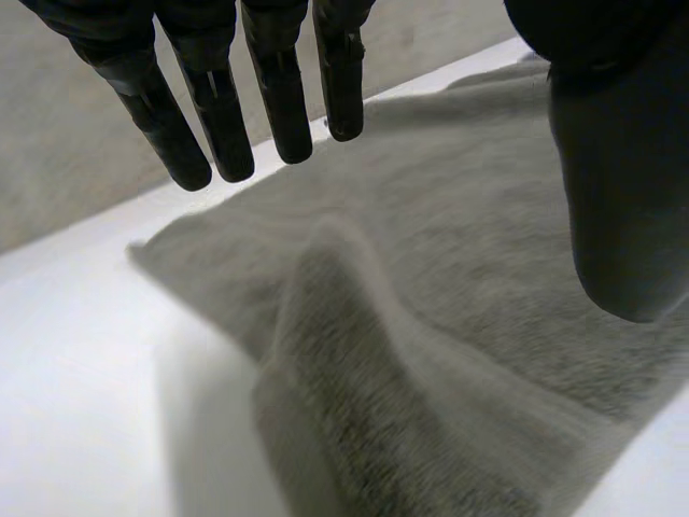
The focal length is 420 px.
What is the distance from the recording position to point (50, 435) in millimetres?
247

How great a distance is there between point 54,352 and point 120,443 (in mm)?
126

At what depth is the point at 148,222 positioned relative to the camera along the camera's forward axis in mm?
506

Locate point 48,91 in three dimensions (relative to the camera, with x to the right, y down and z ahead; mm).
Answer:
(-379, -219, 535)

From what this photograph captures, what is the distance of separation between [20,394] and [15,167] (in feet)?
1.310

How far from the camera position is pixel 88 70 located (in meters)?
0.547

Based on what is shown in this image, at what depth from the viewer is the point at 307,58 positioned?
0.676 m

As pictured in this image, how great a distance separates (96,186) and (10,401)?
396 millimetres

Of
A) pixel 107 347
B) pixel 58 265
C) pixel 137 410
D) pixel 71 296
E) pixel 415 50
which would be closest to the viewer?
pixel 137 410

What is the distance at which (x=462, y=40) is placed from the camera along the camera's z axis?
80.0 cm

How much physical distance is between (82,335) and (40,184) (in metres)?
0.356

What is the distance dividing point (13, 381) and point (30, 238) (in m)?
0.364

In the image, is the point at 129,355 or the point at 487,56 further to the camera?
the point at 487,56

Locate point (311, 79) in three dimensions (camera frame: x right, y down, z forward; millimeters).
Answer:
(-56, -300, 690)

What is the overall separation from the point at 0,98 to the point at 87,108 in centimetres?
9.1

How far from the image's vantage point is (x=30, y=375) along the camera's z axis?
296mm

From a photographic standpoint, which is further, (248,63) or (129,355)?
(248,63)

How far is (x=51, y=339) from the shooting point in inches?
12.91

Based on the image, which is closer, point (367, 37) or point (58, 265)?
point (58, 265)

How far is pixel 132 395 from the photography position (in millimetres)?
258

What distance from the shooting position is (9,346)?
338 millimetres

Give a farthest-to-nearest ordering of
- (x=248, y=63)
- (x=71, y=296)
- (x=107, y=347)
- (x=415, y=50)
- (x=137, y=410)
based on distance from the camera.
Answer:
(x=415, y=50), (x=248, y=63), (x=71, y=296), (x=107, y=347), (x=137, y=410)

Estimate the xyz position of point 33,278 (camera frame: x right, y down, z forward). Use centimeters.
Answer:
(-32.8, 1.7, 44.1)
